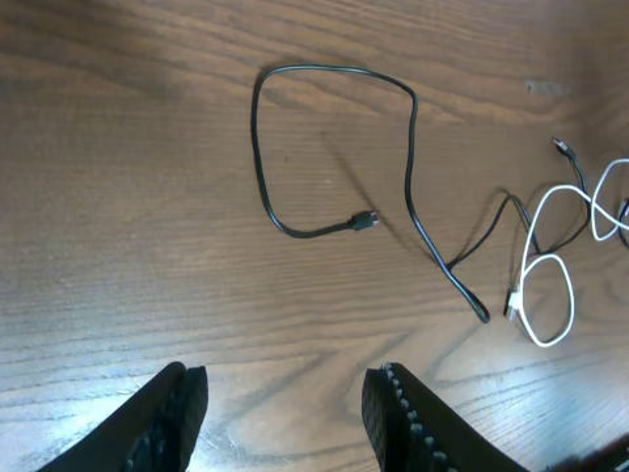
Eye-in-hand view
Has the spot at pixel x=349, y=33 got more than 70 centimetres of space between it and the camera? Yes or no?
No
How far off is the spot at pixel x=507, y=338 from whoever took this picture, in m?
0.434 metres or so.
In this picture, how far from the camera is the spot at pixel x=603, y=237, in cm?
Estimated at 53.3 centimetres.
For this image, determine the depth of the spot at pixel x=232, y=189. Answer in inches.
Maybe 11.0 inches.
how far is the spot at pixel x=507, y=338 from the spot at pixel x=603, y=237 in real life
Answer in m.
About 0.209 metres apart.
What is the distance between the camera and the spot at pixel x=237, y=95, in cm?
About 28.3 centimetres from the camera.
